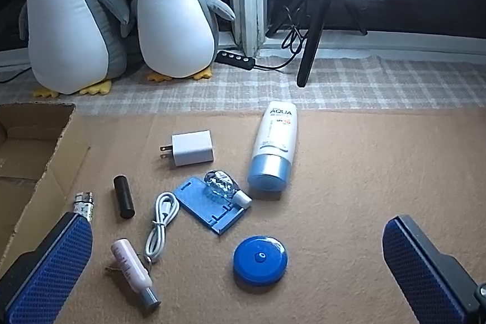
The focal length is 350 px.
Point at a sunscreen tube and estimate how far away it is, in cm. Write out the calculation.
Pixel: (275, 145)
Opposite edges: (253, 146), (294, 154)
Span in the image = √((294 − 253)² + (154 − 146)²) = 42 px
True span ≈ 4.7 cm
Depth = focal length × true span ÷ span in the image = 350 × 4.7 ÷ 42 = 39.2 cm
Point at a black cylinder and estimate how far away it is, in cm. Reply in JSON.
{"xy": [124, 196], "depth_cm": 35.6}
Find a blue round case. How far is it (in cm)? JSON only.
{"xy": [260, 259], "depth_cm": 29.5}
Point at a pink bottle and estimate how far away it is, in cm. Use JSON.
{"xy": [132, 273], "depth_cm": 27.9}
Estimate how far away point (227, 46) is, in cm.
60.8
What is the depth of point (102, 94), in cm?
53.5
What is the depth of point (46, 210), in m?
0.317
